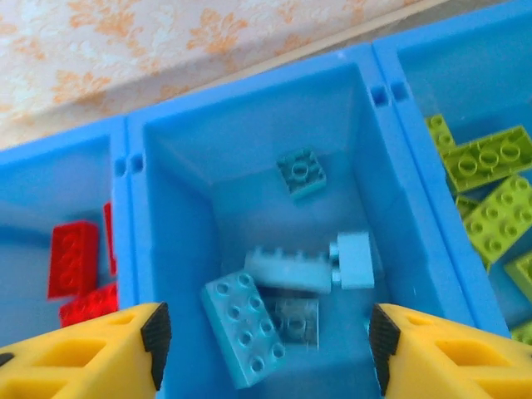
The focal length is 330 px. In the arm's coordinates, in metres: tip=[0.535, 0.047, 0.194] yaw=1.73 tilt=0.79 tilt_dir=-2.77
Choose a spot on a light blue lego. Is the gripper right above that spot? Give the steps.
Light blue lego: at (252, 347)
Where the gripper would land: (313, 308)
Gap right in the image ~ -0.035 m
Gap up in the image ~ -0.022 m
Image right, in the arm's axes = (cos(yaw), sin(yaw)) = (cos(1.73), sin(1.73)) = (-0.159, 0.987)
Image up, in the arm's axes = (-sin(yaw), cos(yaw)) = (-0.987, -0.159)
Move = gap right * image right + gap up * image up = -0.035 * (-0.159, 0.987) + (-0.022) * (-0.987, -0.159) = (0.027, -0.031) m
Target = tip + move = (0.535, 0.047) + (0.027, -0.031) = (0.562, 0.016) m
Length of the move = sqrt(0.027**2 + (-0.031)**2) = 0.041 m
Lined up (within 0.02 m)? 0.041 >= 0.02, so no
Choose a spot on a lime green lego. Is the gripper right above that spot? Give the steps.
Lime green lego: at (490, 158)
Where the gripper would land: (313, 308)
Gap right in the image ~ 0.136 m
Gap up in the image ~ 0.106 m
Image right, in the arm's axes = (cos(yaw), sin(yaw)) = (cos(1.73), sin(1.73)) = (-0.159, 0.987)
Image up, in the arm's axes = (-sin(yaw), cos(yaw)) = (-0.987, -0.159)
Move = gap right * image right + gap up * image up = 0.136 * (-0.159, 0.987) + 0.106 * (-0.987, -0.159) = (-0.126, 0.117) m
Target = tip + move = (0.535, 0.047) + (-0.126, 0.117) = (0.409, 0.164) m
Length of the move = sqrt((-0.126)**2 + 0.117**2) = 0.172 m
Lined up (within 0.02 m)? 0.172 >= 0.02, so no
